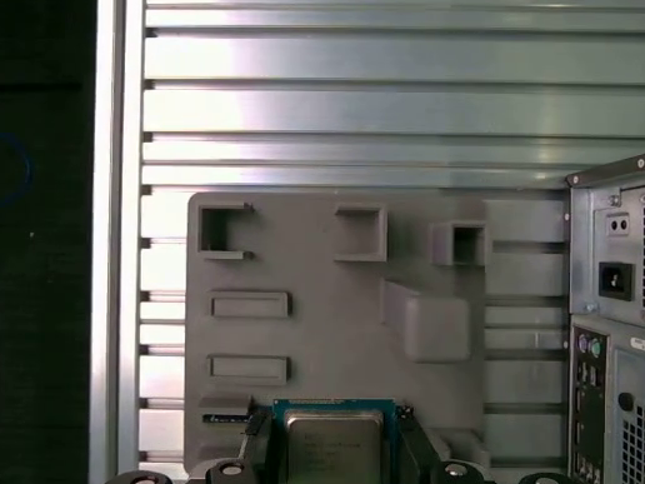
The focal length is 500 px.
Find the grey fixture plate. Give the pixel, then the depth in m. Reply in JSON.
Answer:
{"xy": [318, 347], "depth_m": 0.360}

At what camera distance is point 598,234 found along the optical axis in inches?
13.88

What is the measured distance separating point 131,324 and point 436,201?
244mm

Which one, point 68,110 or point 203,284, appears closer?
point 203,284

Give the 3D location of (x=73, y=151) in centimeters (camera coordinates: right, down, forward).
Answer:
(-62.1, -22.4, 120.2)

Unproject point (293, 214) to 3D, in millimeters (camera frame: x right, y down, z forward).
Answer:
(-22, -20, 361)

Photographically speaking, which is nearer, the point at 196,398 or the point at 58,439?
the point at 196,398

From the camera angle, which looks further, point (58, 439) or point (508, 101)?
point (58, 439)

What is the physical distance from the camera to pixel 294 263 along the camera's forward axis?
1.182 ft

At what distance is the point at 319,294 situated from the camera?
1.182 ft

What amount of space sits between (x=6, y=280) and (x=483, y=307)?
122.4 cm

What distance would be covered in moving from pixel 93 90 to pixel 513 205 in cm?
115.1

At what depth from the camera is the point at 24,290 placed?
119.2 cm

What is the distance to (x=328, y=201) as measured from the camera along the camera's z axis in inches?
14.23

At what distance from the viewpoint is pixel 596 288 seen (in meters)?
0.352

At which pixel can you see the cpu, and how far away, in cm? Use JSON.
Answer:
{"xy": [333, 464], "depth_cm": 15.0}

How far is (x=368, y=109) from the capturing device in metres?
0.370

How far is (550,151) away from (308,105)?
0.604 feet

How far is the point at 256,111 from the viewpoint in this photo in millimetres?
368
